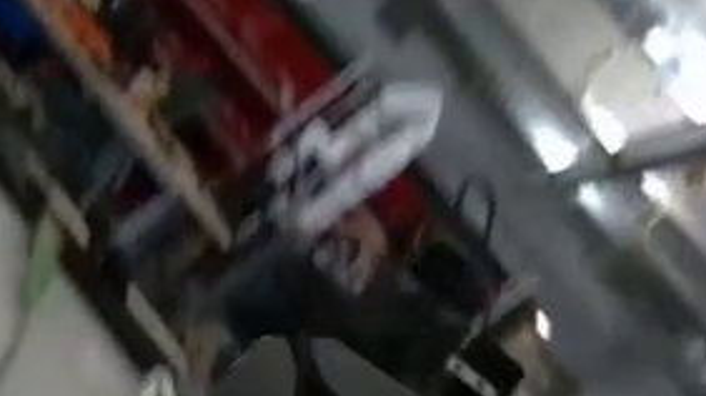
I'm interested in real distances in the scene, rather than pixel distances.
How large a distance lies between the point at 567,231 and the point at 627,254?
32.9cm

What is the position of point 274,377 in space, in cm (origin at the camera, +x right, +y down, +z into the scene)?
(-0.9, 2.0, 8.8)

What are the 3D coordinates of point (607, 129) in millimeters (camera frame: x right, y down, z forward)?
(1225, -333, 4251)

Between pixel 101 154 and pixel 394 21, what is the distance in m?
1.753

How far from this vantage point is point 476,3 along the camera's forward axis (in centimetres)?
451.1

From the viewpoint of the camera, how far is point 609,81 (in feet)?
13.968

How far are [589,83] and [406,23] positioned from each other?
99.2 cm

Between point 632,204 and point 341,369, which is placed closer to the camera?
point 341,369

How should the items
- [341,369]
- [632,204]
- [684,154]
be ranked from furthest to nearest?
[632,204], [684,154], [341,369]

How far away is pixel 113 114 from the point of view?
9.799ft

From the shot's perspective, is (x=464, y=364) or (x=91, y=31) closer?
(x=464, y=364)

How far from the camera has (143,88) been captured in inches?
122.42

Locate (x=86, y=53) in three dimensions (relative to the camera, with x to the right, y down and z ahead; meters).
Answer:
(-1.008, -0.545, 2.969)

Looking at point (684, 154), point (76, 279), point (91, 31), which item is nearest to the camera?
point (76, 279)

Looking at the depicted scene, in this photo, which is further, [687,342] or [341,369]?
[687,342]

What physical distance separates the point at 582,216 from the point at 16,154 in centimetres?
401.4

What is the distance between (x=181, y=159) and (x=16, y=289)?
257.6 cm

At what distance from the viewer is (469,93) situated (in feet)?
14.892

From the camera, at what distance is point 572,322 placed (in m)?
4.513

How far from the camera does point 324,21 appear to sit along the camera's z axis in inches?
178.03

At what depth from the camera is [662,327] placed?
14.821 feet

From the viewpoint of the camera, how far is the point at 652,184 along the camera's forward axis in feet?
14.096

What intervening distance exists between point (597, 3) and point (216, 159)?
2022mm
